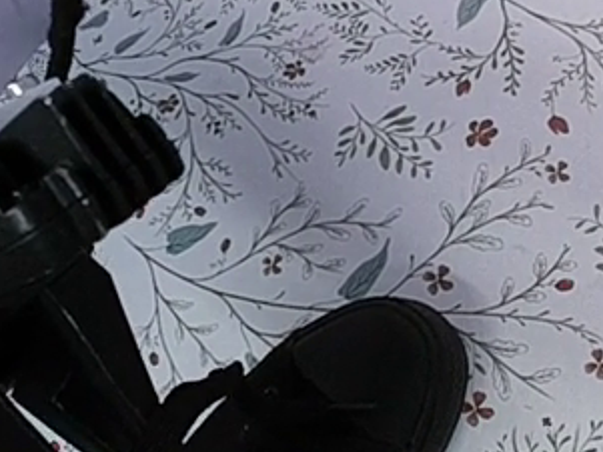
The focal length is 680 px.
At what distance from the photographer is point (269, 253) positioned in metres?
0.349

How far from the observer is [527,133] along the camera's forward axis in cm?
31.9

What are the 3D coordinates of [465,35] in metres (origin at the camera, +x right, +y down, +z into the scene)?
(0.092, -0.104, 0.362)

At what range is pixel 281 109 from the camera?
15.42 inches

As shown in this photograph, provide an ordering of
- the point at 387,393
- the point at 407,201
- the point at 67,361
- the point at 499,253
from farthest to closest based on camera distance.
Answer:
1. the point at 407,201
2. the point at 499,253
3. the point at 387,393
4. the point at 67,361

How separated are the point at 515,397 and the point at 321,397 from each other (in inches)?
3.22

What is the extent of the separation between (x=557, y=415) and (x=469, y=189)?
114 millimetres

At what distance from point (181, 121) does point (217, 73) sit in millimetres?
40

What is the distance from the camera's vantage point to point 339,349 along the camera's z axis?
26.3 centimetres

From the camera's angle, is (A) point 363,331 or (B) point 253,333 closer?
(A) point 363,331

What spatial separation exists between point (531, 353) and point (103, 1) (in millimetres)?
444

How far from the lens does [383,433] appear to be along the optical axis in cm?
24.0

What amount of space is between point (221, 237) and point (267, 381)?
0.113 metres

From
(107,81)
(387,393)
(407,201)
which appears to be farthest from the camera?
(107,81)

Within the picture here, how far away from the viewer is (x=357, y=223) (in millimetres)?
337

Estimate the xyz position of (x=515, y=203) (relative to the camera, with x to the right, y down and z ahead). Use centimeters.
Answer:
(9.9, -1.0, 30.6)

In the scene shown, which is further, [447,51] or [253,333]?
[447,51]

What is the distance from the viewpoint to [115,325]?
176 mm

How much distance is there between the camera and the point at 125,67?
0.476 meters

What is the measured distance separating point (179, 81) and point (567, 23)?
0.815 ft

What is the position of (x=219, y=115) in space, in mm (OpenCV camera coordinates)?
(-50, -68, 411)

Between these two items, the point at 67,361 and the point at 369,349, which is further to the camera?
the point at 369,349

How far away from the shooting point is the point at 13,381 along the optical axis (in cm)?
19.1
